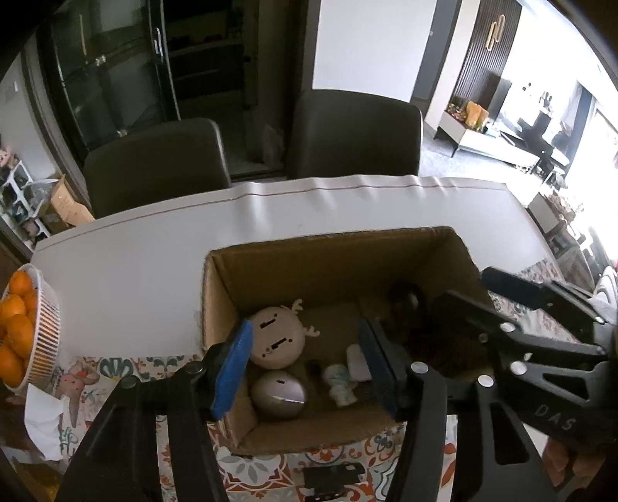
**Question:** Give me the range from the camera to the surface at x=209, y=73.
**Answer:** 77 inches.

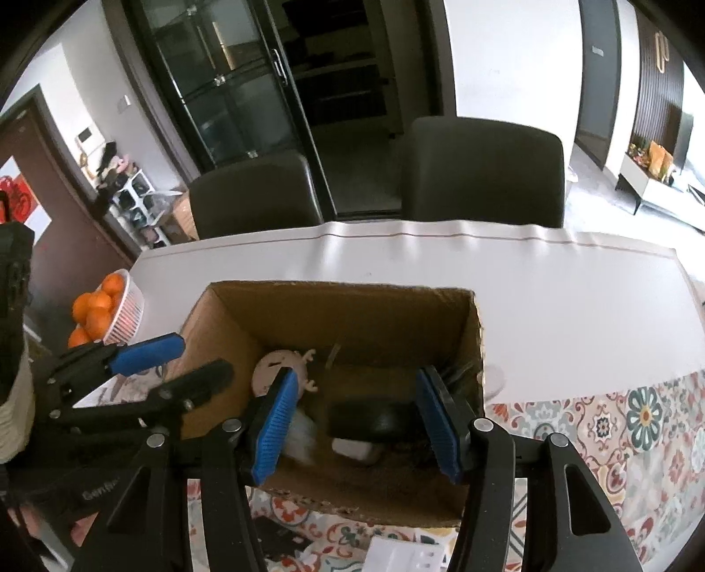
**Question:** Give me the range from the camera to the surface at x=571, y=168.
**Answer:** 47 inches.

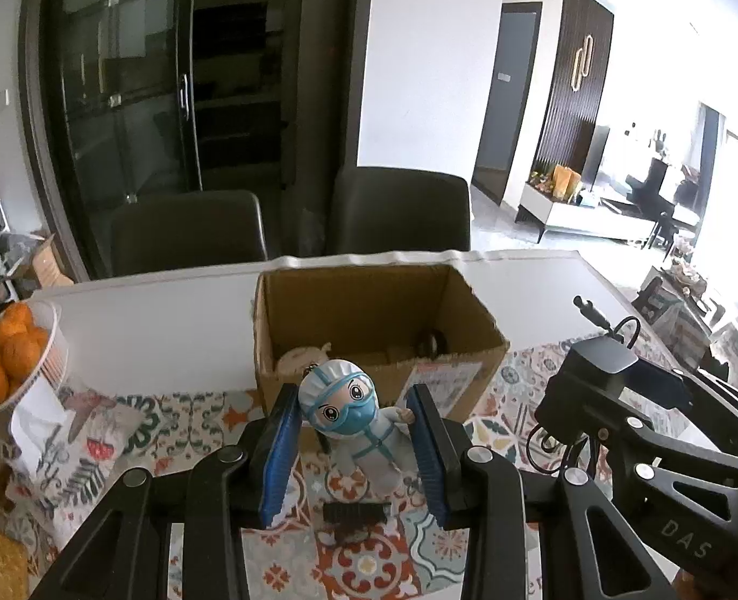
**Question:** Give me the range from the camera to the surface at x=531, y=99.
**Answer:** 87 inches.

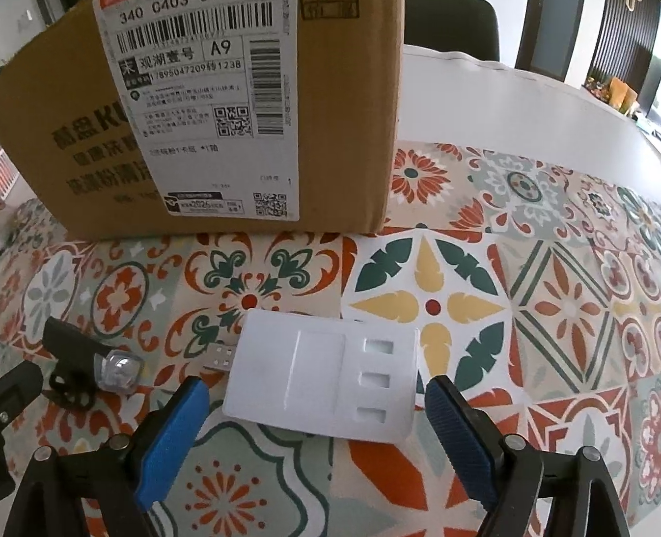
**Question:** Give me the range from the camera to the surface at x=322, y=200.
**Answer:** 6 inches.

